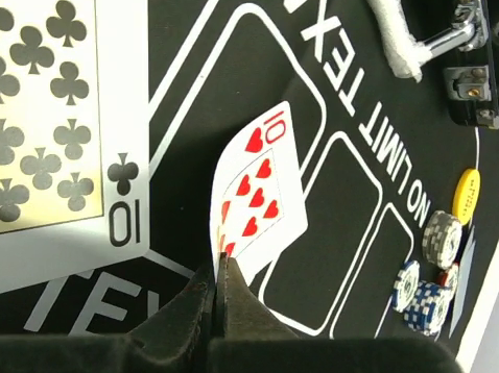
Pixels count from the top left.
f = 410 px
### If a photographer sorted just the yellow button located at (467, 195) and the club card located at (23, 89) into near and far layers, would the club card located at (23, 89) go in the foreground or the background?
The foreground

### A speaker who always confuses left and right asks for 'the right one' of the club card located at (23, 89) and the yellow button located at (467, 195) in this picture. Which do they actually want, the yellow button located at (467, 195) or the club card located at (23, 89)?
The club card

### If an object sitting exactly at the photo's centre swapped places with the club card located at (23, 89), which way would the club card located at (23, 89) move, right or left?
Right

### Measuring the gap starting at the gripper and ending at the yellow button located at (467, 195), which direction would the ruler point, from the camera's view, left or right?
Right

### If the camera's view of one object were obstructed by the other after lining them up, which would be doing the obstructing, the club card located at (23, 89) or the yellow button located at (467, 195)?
The club card

